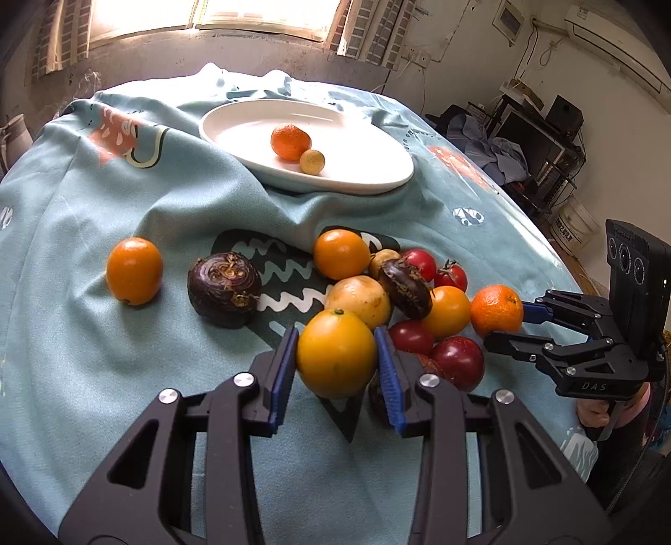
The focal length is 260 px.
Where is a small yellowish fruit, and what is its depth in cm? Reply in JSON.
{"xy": [312, 161], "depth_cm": 23.3}
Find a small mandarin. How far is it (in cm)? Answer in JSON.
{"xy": [289, 141], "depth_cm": 23.4}
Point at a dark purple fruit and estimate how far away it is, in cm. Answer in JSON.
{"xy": [224, 289], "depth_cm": 12.6}
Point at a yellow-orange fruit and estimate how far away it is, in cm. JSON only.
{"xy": [335, 364], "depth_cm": 9.7}
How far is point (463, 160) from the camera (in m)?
0.46
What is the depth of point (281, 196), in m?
0.19
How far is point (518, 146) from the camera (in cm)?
102.6
